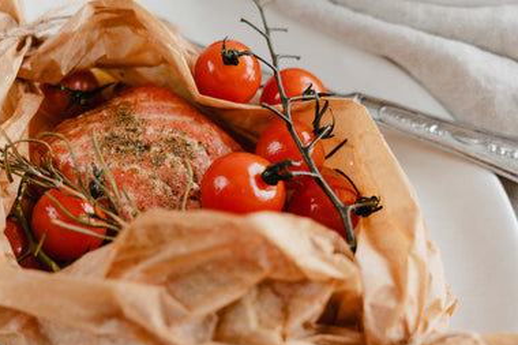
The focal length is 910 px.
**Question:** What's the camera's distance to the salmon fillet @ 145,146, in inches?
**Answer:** Roughly 14.6 inches.

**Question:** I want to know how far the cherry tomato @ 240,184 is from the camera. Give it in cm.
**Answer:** Maybe 33.3 centimetres.

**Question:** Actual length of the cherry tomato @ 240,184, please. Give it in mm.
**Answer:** My estimate is 31 millimetres.

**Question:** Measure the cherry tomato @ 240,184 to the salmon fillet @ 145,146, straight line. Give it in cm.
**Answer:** 5.6 centimetres

